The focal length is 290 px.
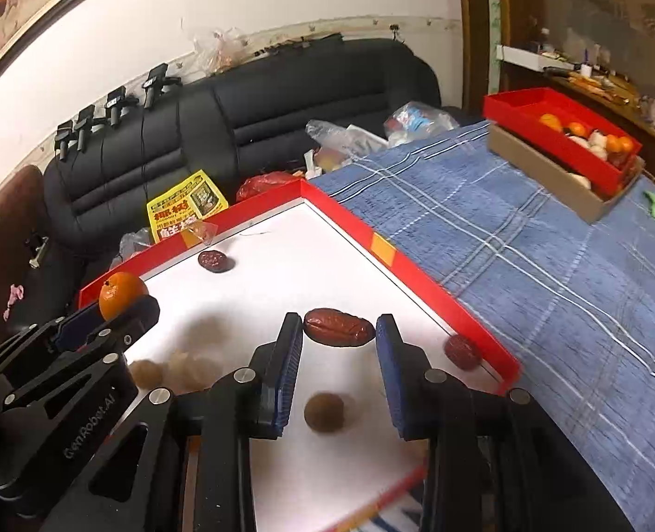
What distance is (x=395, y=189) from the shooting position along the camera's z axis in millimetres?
306

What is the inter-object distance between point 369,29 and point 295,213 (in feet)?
4.075

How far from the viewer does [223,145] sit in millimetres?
931

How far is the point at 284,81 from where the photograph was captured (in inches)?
35.21

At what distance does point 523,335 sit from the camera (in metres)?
0.174

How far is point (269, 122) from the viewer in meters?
0.944

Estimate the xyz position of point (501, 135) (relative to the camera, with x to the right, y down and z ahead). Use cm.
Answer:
(24.5, -18.2, 31.8)

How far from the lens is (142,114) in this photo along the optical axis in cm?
82.1

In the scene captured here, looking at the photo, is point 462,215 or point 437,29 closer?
point 462,215

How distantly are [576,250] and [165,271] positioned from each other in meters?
0.417

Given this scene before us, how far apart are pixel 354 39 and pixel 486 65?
0.627 meters

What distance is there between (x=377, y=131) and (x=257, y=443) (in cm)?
105.7

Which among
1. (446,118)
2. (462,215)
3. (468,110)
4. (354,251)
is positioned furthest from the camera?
(468,110)

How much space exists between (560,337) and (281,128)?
103.5 centimetres

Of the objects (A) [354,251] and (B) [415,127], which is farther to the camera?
(B) [415,127]

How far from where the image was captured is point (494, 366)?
0.154 m

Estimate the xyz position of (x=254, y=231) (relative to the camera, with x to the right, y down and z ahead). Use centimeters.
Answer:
(-7.2, -3.4, 27.6)

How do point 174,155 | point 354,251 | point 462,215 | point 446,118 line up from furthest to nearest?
point 174,155 > point 446,118 > point 462,215 > point 354,251

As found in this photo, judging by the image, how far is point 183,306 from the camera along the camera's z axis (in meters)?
0.220

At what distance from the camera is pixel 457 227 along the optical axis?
0.259 metres

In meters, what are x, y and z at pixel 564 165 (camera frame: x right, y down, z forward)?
(0.309, -0.129, 0.260)

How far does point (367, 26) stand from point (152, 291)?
1364 mm
